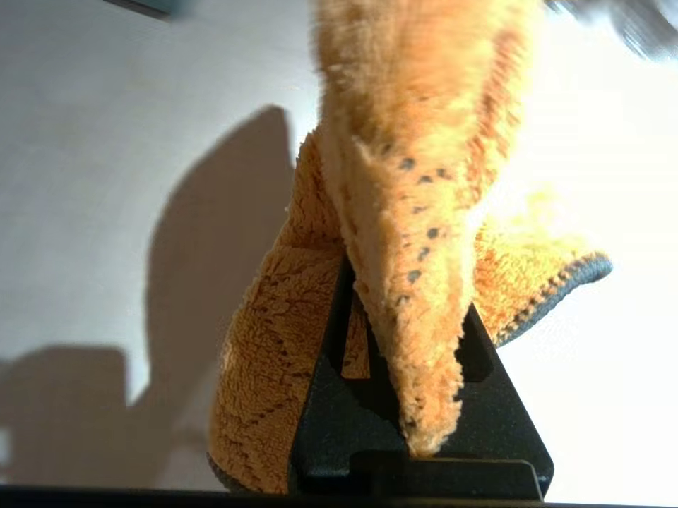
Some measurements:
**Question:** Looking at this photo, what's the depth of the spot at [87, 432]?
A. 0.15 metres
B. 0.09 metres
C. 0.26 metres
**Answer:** C

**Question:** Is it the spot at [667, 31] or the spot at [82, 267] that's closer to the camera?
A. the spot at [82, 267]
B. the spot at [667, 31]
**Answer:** A

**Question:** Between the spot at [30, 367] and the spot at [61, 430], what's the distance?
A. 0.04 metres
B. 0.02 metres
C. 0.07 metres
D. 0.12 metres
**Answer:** A

